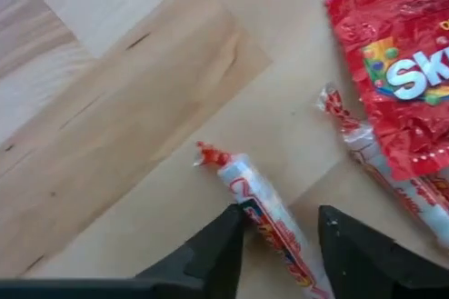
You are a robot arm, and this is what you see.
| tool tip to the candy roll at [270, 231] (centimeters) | 1 |
